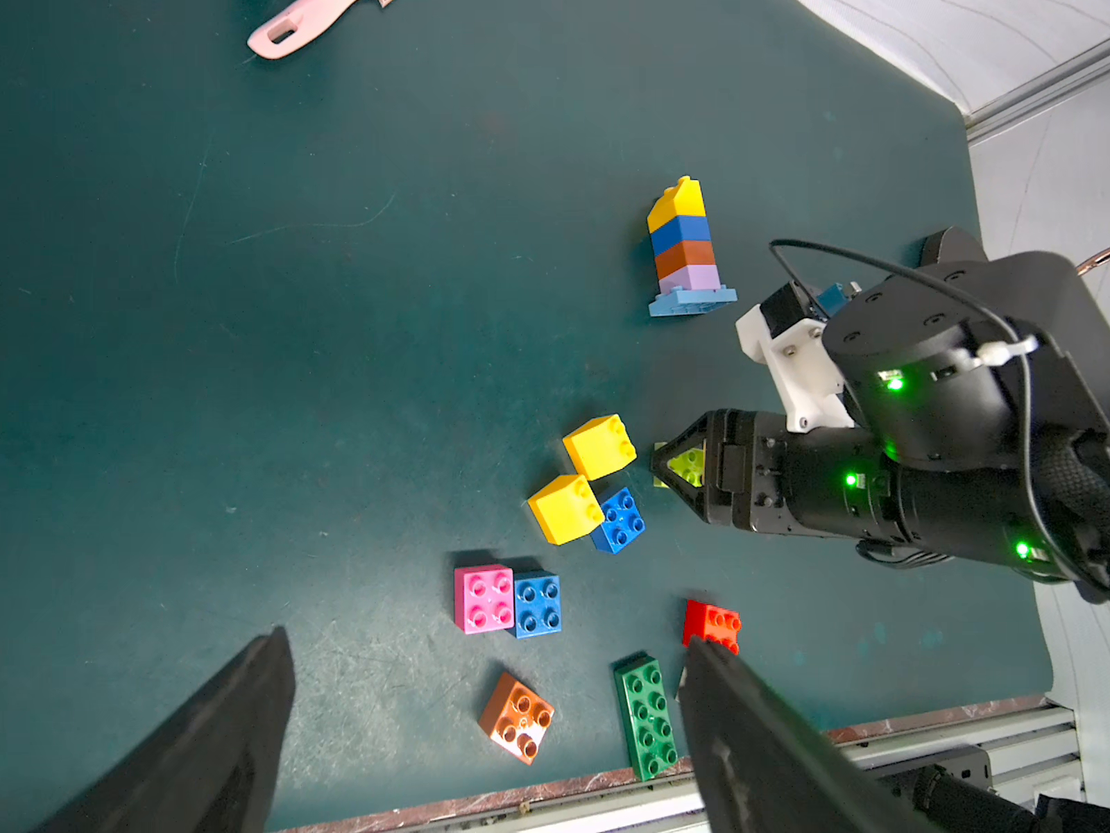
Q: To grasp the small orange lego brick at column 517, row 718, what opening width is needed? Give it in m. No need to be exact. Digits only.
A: 0.04
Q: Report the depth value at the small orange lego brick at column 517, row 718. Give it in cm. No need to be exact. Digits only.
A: 27
